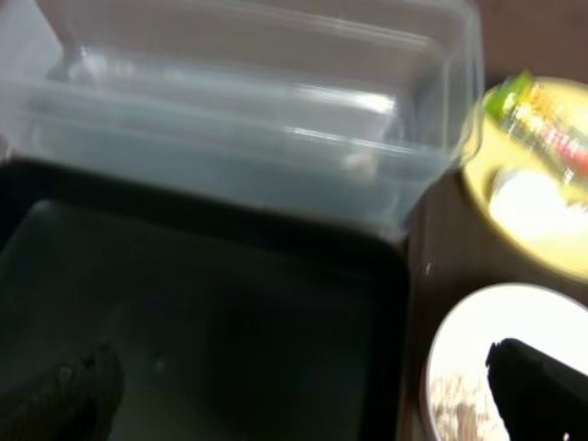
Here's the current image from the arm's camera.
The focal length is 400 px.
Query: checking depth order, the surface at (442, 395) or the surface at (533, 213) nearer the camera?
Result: surface at (442, 395)
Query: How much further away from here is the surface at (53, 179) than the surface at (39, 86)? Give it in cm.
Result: 5.7
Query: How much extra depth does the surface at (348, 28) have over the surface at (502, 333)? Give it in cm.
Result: 4.4
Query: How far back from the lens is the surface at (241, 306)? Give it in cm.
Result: 25.5
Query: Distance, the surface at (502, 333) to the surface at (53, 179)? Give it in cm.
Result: 30.1
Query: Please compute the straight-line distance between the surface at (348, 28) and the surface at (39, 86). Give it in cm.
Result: 19.8
